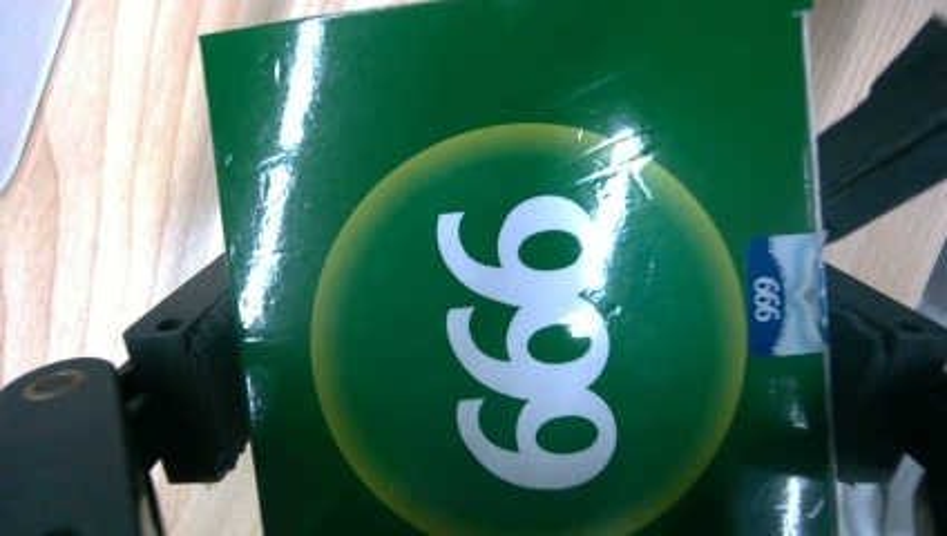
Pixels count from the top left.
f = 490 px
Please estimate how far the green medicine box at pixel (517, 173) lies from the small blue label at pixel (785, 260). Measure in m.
~0.033 m

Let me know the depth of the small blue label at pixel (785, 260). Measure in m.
That's 0.056 m.

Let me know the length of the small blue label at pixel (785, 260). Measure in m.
Maybe 0.014 m.

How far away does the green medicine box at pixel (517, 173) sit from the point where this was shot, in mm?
The green medicine box at pixel (517, 173) sits about 56 mm away.

